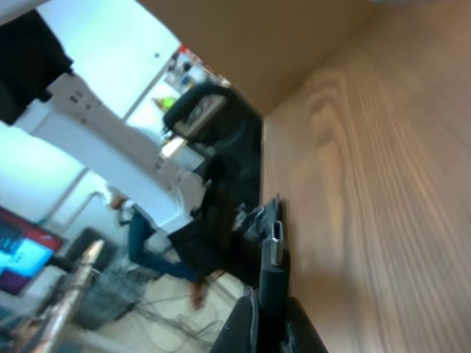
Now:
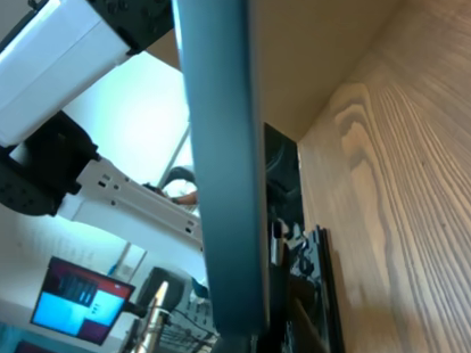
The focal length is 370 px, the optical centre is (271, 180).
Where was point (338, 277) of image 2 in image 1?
[292, 244]
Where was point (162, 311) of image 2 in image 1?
[92, 269]
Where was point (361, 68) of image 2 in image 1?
[341, 53]
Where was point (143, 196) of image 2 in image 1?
[115, 122]
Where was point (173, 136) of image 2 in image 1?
[130, 92]
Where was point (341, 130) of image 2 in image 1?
[313, 109]
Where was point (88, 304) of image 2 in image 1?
[12, 252]
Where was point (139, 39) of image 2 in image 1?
moved
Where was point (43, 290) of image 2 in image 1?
out of view
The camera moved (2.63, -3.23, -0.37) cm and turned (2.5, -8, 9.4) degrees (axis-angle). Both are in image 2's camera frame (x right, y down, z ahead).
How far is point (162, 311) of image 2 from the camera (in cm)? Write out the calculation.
Same point in image 1: (92, 269)
Lens distortion: small
Without the rotation = (92, 269) rotated by (-2.5, 8, -9.4) degrees = (167, 304)
Shift in y = 304 - 311 = -7 px, too small to triangulate
Estimated depth ≈ 180.8 cm
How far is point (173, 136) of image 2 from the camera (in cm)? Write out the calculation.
Same point in image 1: (130, 92)
Lens distortion: small
Without the rotation = (130, 92) rotated by (-2.5, 8, -9.4) degrees = (177, 131)
Shift in y = 131 - 136 = -5 px, too small to triangulate
Estimated depth ≈ 278.4 cm
